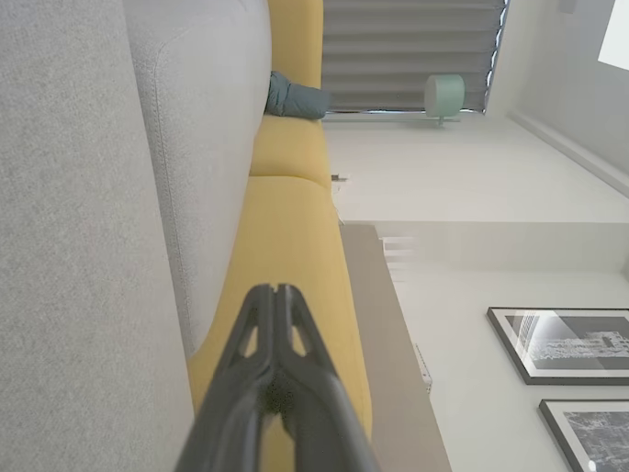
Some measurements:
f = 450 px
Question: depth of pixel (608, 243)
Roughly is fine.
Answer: 2.3 metres.

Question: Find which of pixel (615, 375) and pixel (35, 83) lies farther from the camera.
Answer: Pixel (615, 375).

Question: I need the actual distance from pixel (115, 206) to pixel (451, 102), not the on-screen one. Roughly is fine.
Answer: 3.4 metres.

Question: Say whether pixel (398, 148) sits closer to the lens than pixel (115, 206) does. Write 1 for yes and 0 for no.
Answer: 0

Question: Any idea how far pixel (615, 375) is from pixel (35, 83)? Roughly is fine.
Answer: 2.0 metres.

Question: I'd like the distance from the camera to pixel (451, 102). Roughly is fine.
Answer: 3.4 metres.

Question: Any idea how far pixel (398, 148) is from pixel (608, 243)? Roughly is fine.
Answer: 1.3 metres.

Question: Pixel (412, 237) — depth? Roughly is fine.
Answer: 2.2 metres.

